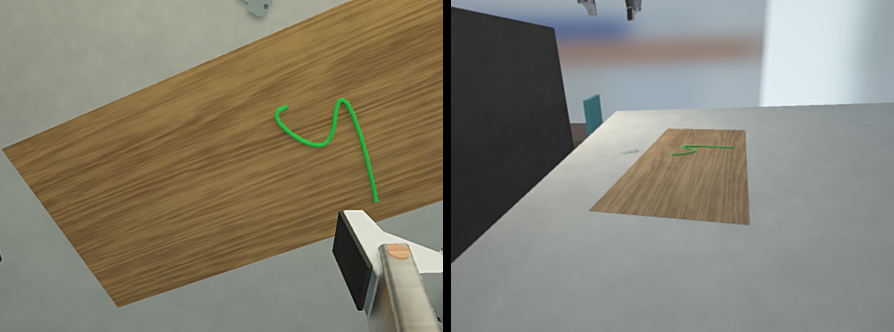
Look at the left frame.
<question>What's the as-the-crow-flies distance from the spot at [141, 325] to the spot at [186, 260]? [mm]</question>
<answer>Approx. 120 millimetres.</answer>
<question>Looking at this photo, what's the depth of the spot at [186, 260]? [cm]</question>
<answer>Approx. 46.0 centimetres.</answer>
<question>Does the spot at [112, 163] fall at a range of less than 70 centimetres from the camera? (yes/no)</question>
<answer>Yes.</answer>
